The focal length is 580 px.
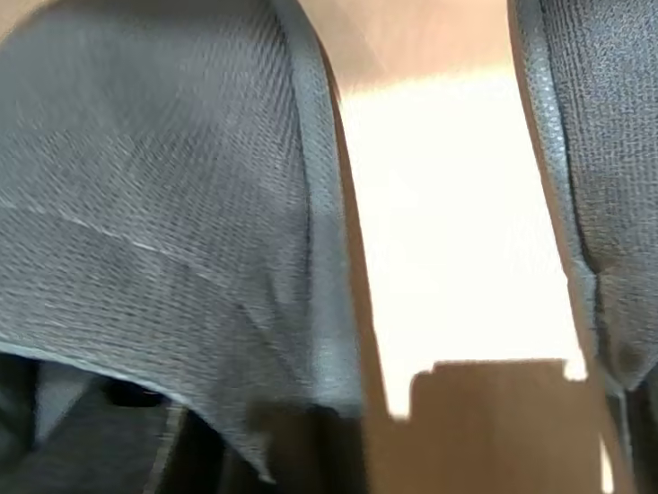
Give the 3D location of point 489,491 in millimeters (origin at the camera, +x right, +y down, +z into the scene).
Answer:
(37, 57, 131)

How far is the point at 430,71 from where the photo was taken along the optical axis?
0.145 m

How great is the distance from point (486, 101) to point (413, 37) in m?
0.026

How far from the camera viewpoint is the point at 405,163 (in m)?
0.145

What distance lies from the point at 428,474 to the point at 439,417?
1.4 cm

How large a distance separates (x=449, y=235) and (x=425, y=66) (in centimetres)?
4.4

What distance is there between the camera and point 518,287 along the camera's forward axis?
0.132 meters

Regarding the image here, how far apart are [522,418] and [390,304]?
0.134 ft

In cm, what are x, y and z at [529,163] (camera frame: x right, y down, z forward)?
(4.7, -2.0, 13.3)

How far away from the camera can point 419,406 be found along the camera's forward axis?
13.9 centimetres

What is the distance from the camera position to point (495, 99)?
13.8cm

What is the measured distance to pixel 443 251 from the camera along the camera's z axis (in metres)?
0.140

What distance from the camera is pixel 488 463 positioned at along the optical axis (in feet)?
0.431

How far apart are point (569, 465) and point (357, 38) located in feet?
0.386

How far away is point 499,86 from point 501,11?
1.9 centimetres

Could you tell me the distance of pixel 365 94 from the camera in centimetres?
15.1

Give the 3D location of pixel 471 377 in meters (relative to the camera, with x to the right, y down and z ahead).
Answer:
(0.034, 0.031, 0.134)

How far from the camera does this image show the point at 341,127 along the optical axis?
15.3 centimetres
